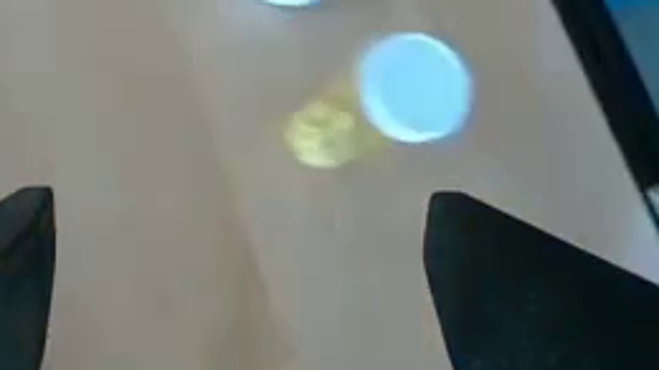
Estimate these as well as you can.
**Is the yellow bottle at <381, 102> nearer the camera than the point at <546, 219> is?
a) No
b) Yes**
b

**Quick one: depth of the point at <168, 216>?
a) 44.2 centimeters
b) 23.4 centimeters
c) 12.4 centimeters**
b

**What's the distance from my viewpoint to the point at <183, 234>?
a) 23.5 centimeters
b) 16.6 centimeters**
a

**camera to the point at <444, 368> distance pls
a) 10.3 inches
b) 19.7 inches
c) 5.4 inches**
a

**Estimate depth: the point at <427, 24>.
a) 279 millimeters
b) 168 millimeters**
a

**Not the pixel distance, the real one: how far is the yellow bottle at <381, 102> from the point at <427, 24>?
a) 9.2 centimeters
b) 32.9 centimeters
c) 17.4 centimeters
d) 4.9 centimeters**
d

